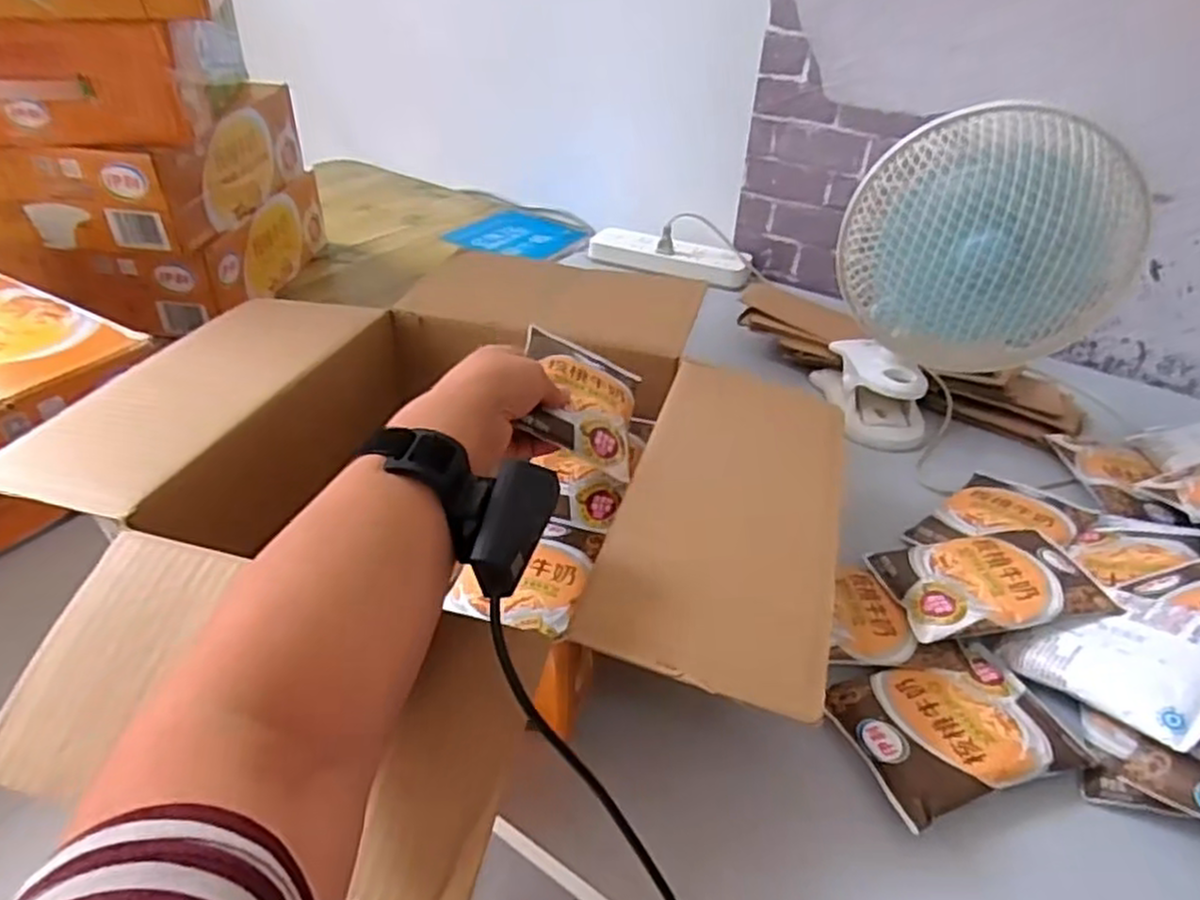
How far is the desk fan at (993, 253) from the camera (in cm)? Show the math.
Opposite edges: (836, 238), (1149, 236)
True span ≈ 26.5 cm
Span in pixels = sqrt((1149 - 836)^2 + (238 - 236)^2) = 313 px
Focal length ≈ 750 px
Depth = focal length * true span / span in pixels = 750 * 26.5 / 313 = 63.5 cm
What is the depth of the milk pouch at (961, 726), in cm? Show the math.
Opposite edges: (826, 693), (1094, 761)
True span ≈ 16.9 cm
Span in pixels = sqrt((1094 - 826)^2 + (761 - 693)^2) = 276 px
Depth = focal length * true span / span in pixels = 750 * 16.9 / 276 = 45.9 cm
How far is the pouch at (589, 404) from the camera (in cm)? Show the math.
Opposite edges: (532, 324), (625, 484)
True span ≈ 13.8 cm
Span in pixels = sqrt((625 - 532)^2 + (484 - 324)^2) = 185 px
Depth = focal length * true span / span in pixels = 750 * 13.8 / 185 = 55.9 cm
